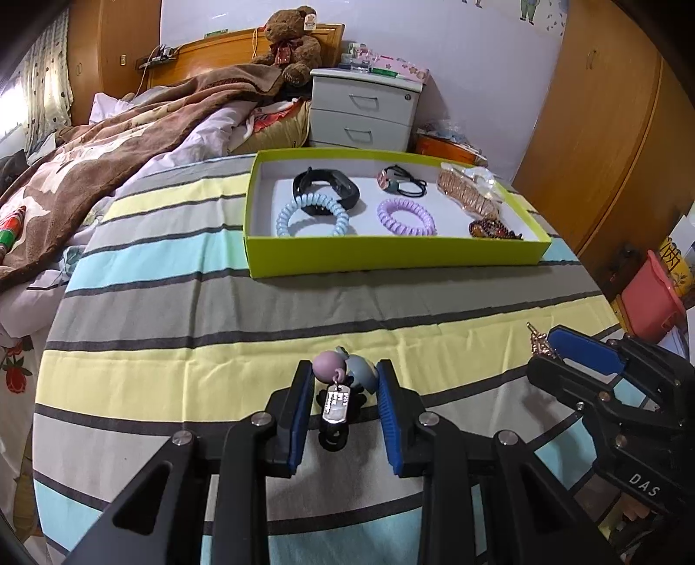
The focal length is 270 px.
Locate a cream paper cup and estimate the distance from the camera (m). I don't see any cream paper cup in this image.
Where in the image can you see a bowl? I don't see a bowl.
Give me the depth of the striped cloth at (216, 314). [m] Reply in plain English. Approximately 0.151 m.
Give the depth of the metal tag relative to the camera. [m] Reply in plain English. Maybe 0.097 m.
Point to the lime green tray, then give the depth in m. (390, 260), 0.182 m
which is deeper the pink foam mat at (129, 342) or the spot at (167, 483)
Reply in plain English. This photo doesn't show any pink foam mat.
